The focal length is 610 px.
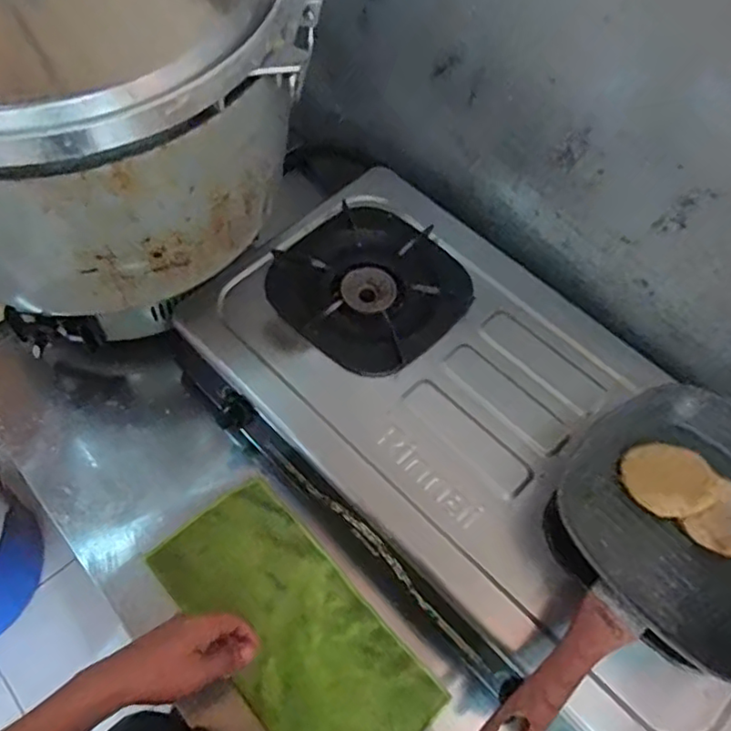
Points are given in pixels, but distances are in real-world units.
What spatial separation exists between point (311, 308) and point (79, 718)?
48.4cm

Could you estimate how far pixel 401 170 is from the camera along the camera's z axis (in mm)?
876

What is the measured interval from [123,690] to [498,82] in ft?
2.315

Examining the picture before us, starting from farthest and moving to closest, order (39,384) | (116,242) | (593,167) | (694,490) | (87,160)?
(39,384)
(593,167)
(694,490)
(116,242)
(87,160)

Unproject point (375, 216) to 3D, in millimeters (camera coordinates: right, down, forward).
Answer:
(9, -195, 813)

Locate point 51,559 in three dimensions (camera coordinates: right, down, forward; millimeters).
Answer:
(-749, 461, 1363)

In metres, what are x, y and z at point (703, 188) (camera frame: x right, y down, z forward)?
(0.311, -0.164, 0.616)

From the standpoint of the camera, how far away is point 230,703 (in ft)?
2.240

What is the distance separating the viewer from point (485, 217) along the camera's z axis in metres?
0.841

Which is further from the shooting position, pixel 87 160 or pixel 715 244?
pixel 715 244

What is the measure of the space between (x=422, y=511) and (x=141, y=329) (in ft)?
1.369

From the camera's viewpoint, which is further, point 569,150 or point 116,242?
point 569,150

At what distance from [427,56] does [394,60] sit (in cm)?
5.6

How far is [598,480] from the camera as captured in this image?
624mm

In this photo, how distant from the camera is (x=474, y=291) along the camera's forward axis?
75.2cm

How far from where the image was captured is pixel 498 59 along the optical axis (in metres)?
0.691

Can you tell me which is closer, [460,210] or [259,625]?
[259,625]

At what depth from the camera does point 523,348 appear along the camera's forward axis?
752 millimetres

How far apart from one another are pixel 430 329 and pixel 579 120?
0.867ft

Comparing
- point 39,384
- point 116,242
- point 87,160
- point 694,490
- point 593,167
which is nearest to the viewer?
point 87,160

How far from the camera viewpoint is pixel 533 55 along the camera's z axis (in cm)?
66.6

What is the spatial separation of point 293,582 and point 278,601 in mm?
26

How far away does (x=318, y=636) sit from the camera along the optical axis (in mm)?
648
